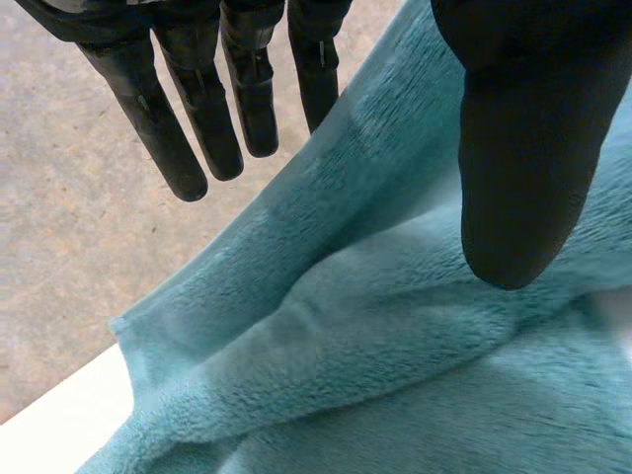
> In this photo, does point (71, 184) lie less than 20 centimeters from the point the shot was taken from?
no
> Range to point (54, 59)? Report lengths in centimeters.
approximately 48.1 centimeters
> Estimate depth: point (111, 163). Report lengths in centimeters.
approximately 51.3 centimeters
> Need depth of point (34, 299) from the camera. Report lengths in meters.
approximately 0.487 meters
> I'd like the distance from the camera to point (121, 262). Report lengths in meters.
approximately 0.526 meters
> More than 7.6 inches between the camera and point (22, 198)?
yes
